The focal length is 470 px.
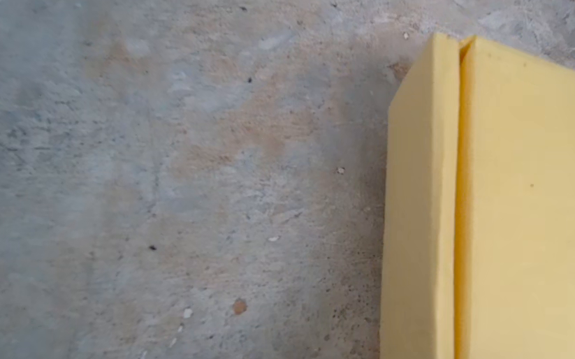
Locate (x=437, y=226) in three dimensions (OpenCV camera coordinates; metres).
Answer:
(0.032, 0.009, 0.095)

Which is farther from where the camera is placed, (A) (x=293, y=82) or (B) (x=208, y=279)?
(A) (x=293, y=82)

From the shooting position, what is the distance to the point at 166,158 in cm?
13.7

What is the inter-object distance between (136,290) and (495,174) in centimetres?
9.0

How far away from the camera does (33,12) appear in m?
0.144

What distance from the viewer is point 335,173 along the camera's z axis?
0.143 m

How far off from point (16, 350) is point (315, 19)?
11.4 centimetres

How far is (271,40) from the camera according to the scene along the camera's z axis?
153 millimetres

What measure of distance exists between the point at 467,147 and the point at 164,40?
0.294 feet

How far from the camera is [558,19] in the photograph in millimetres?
180

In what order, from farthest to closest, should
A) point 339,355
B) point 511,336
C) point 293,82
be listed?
point 293,82 > point 339,355 > point 511,336

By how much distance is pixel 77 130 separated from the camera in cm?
13.6

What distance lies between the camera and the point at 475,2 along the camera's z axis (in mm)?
174

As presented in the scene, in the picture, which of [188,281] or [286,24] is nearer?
[188,281]

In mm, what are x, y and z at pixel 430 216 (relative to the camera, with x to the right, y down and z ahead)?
(31, 8, 97)

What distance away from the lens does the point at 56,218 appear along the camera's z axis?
129 mm

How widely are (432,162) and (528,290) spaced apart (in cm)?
3.4

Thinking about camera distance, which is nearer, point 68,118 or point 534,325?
point 534,325

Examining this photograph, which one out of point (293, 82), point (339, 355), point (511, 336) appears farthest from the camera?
point (293, 82)

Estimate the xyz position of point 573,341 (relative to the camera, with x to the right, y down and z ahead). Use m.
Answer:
(0.064, 0.034, 0.091)

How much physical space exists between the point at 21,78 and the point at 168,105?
0.032 metres

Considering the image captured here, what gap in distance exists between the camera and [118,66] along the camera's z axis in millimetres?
143

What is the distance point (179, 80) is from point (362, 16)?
62 mm
